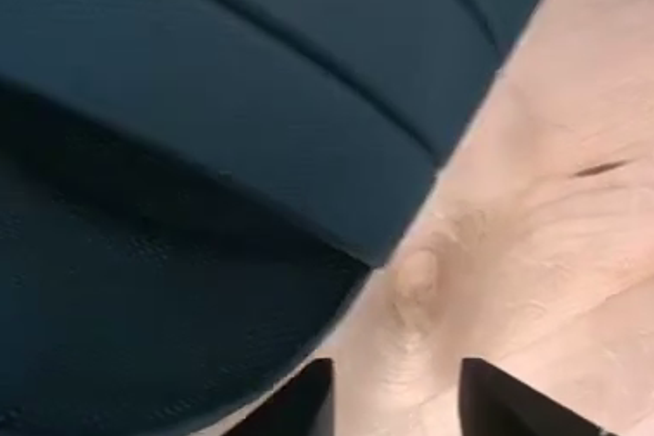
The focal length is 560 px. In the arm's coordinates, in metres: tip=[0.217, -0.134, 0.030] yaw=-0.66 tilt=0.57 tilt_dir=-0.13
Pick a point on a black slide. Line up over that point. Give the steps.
Black slide: pixel (104, 76)
Spot straight below the gripper: (289, 340)
Gap right in the image ~ -0.050 m
Gap up in the image ~ 0.051 m
Image right, in the arm's axes = (cos(yaw), sin(yaw)) = (cos(-0.66), sin(-0.66)) = (0.790, -0.613)
Image up, in the arm's axes = (-sin(yaw), cos(yaw)) = (0.613, 0.790)
Move = gap right * image right + gap up * image up = -0.050 * (0.790, -0.613) + 0.051 * (0.613, 0.790) = (-0.008, 0.071) m
Goal = tip + move = (0.217, -0.134) + (-0.008, 0.071) = (0.209, -0.063) m
Length of the move = sqrt((-0.008)**2 + 0.071**2) = 0.071 m
Lined up before the move (within 0.02 m)? 0.071 >= 0.02, so no
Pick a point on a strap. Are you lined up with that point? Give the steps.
Strap: pixel (92, 32)
Spot straight below the gripper: (289, 340)
Gap right in the image ~ -0.051 m
Gap up in the image ~ 0.058 m
Image right, in the arm's axes = (cos(yaw), sin(yaw)) = (cos(-0.66), sin(-0.66)) = (0.790, -0.613)
Image up, in the arm's axes = (-sin(yaw), cos(yaw)) = (0.613, 0.790)
Move = gap right * image right + gap up * image up = -0.051 * (0.790, -0.613) + 0.058 * (0.613, 0.790) = (-0.005, 0.077) m
Goal = tip + move = (0.217, -0.134) + (-0.005, 0.077) = (0.212, -0.057) m
Length of the move = sqrt((-0.005)**2 + 0.077**2) = 0.077 m
Lined up (within 0.02 m)? 0.077 >= 0.02, so no
